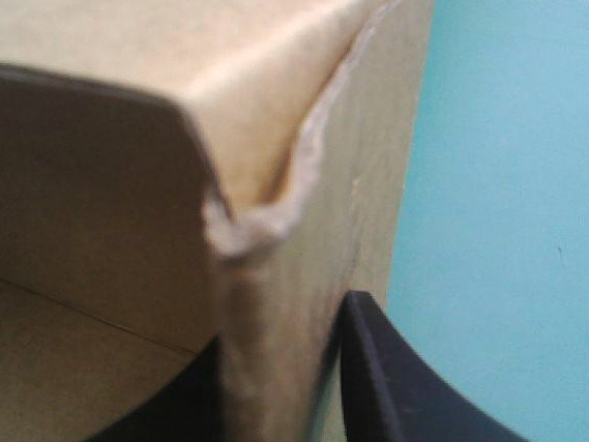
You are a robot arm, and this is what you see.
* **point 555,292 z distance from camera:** 241 millimeters
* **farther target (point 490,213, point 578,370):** point 490,213
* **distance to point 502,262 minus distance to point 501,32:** -95 millimeters
